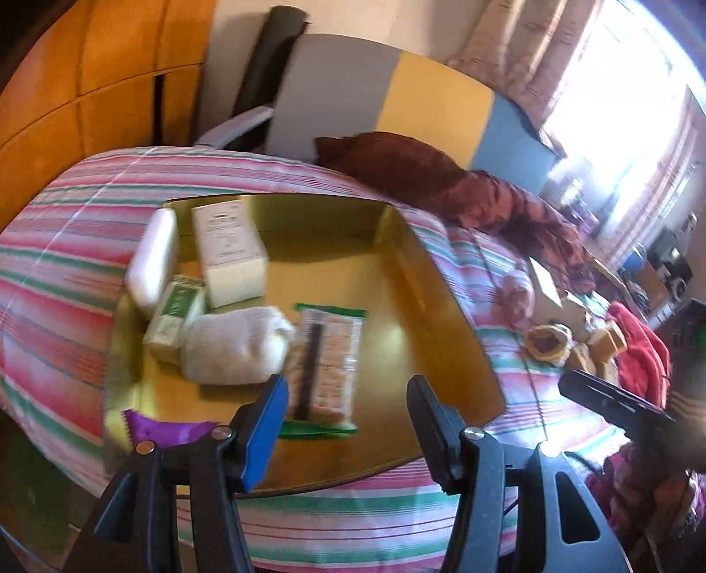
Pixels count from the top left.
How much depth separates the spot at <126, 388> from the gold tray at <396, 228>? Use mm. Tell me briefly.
Just about 174 millimetres.
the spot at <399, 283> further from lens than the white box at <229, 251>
yes
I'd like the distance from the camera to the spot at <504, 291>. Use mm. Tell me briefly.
Depth: 329 millimetres.
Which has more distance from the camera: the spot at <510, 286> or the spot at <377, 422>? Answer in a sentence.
I think the spot at <510, 286>.
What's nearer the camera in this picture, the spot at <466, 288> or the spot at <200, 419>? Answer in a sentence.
The spot at <200, 419> is closer.
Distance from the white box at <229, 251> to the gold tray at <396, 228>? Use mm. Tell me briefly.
196 millimetres or so.
